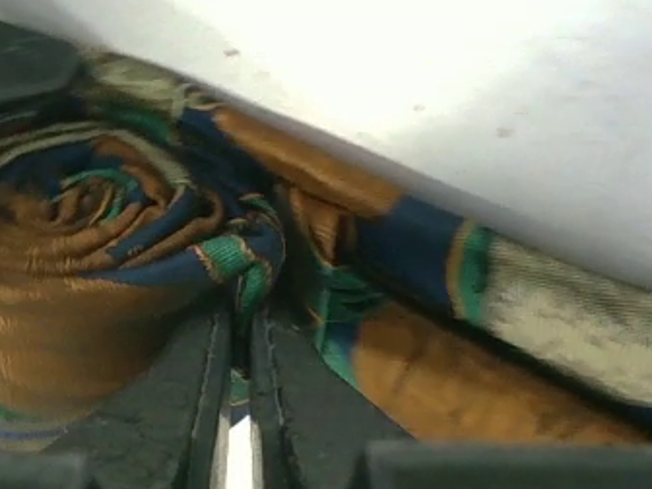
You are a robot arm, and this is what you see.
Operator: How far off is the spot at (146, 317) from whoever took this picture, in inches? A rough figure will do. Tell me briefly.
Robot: Roughly 5 inches from the viewpoint.
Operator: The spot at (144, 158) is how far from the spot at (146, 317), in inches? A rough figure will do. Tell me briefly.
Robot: roughly 1 inch
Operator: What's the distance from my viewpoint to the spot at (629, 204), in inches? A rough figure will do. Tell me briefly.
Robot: Around 5 inches.
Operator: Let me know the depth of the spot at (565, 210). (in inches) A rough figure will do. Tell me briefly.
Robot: I'd say 5 inches.
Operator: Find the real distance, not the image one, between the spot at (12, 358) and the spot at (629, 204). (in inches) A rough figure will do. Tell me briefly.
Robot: Best guess: 4 inches.
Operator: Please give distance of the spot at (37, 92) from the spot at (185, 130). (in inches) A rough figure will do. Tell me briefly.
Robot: roughly 1 inch
